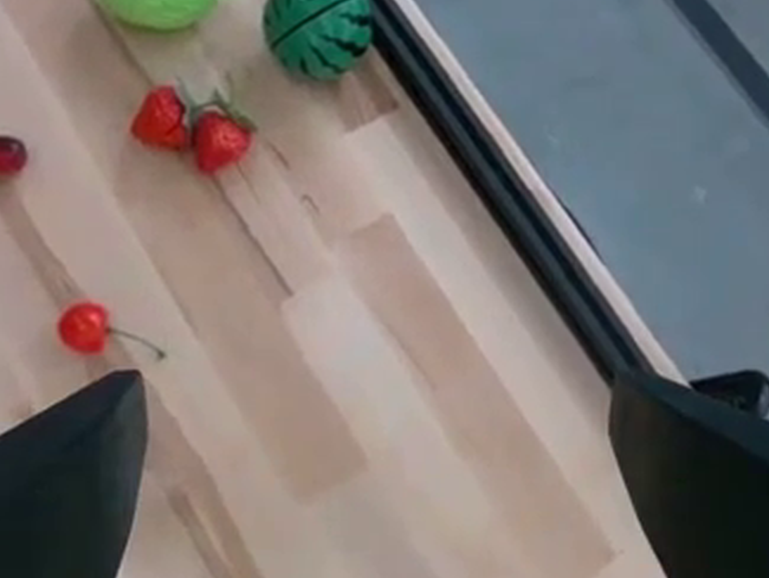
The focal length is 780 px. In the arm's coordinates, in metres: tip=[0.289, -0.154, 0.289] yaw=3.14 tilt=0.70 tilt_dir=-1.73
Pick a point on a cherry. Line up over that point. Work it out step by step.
Cherry: at (86, 330)
Going straight down, the gripper lands at: (273, 502)
Error right in the picture ≈ -0.097 m
Error up in the picture ≈ 0.081 m
Picture right, in the arm's axes = (cos(yaw), sin(yaw)) = (cos(3.14), sin(3.14)) = (-1.000, 0.002)
Picture up, in the arm's axes = (-sin(yaw), cos(yaw)) = (-0.002, -1.000)
Move = error right × picture right + error up × picture up = -0.097 × (-1.000, 0.002) + 0.081 × (-0.002, -1.000) = (0.097, -0.081) m
Goal = tip + move = (0.289, -0.154) + (0.097, -0.081) = (0.386, -0.235) m
Length of the move = √(0.097² + (-0.081)²) = 0.126 m
Lined up before moving (within 0.02 m)? 0.126 ≥ 0.02, so no
